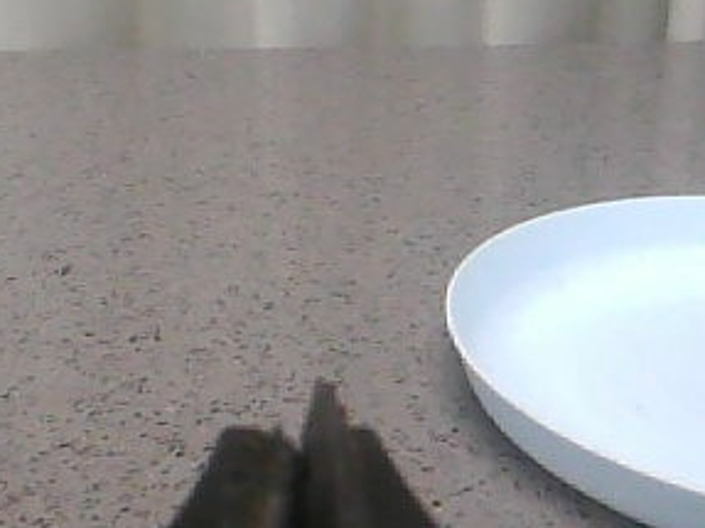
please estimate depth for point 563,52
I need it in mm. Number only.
691
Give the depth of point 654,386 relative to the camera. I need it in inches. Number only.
12.8
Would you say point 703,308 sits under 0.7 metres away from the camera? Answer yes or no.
Yes
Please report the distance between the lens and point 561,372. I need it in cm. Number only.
33.3
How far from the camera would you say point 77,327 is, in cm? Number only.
35.8
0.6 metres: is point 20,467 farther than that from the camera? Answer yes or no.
No
